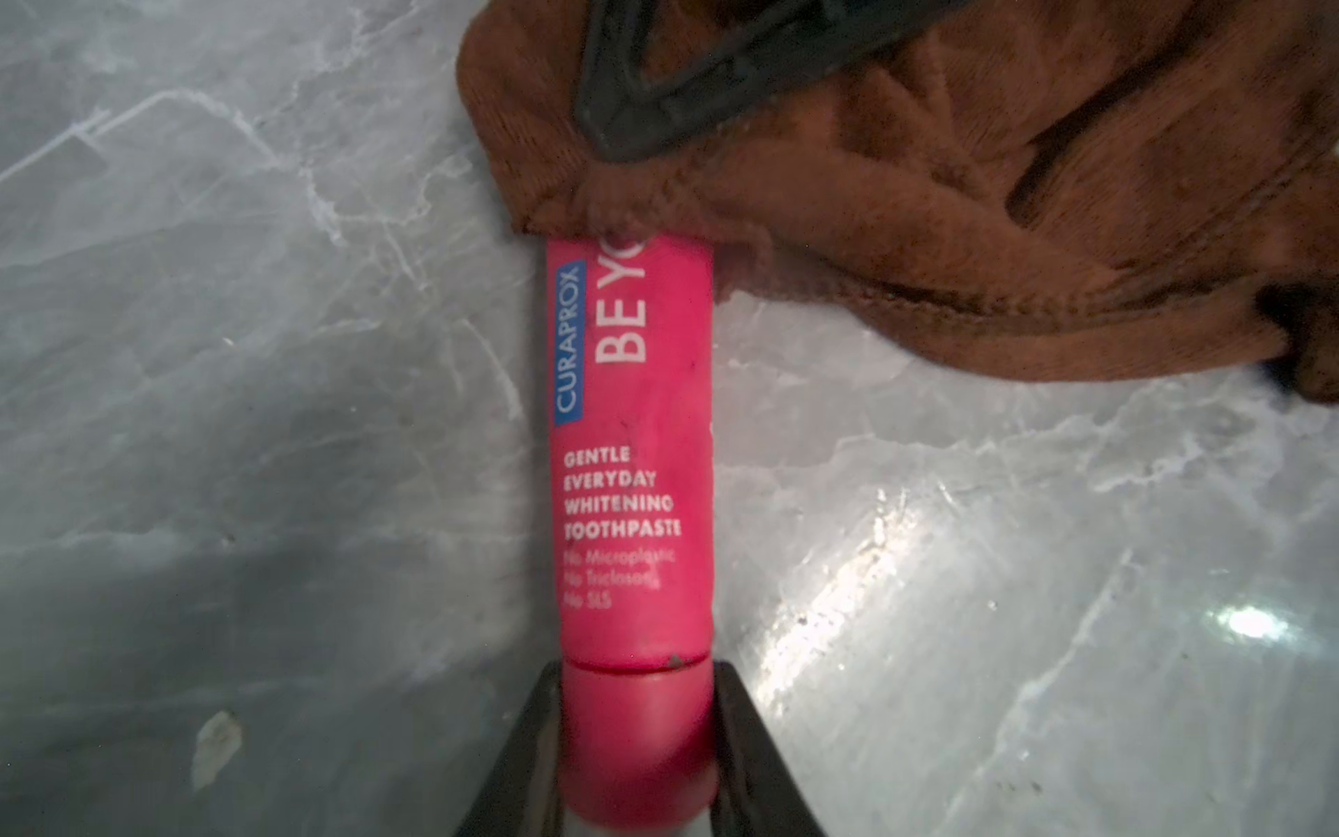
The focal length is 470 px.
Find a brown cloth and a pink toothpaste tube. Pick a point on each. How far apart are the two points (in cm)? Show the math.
Brown cloth: at (943, 218), depth ≈ 9.4 cm
Pink toothpaste tube: at (629, 464), depth ≈ 8.4 cm
Gap in the image plane ≈ 7.8 cm
Depth gap = 9.4 − 8.4 = 1.0 cm
Distance = √(gap in the image plane² + depth gap²) = √(7.8² + 1.0²) = 7.9 cm
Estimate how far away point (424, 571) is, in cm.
10.0
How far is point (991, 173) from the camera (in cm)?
11.4
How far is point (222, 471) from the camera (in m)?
0.10
